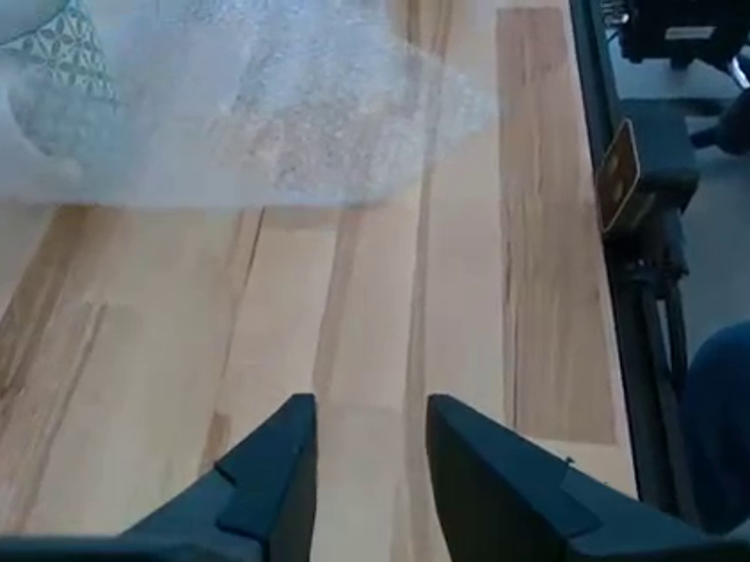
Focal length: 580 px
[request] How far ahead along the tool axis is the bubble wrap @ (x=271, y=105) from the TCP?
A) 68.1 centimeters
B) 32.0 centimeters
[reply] B
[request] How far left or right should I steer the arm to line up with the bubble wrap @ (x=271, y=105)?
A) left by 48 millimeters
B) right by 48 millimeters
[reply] A
